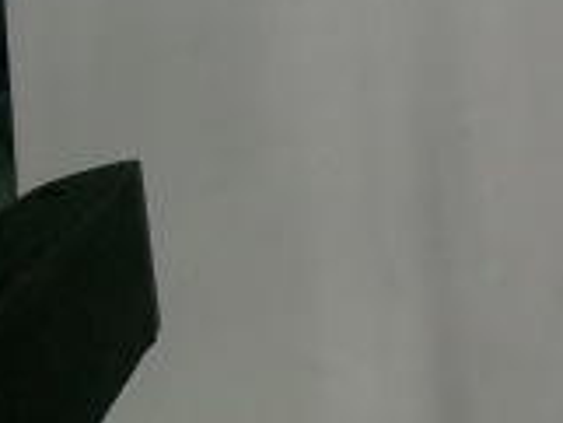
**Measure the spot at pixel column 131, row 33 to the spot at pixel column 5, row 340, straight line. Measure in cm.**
approximately 19.8 cm

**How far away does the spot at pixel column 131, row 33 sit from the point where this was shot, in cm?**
approximately 25.8 cm

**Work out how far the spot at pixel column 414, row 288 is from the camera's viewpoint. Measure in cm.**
approximately 23.9 cm

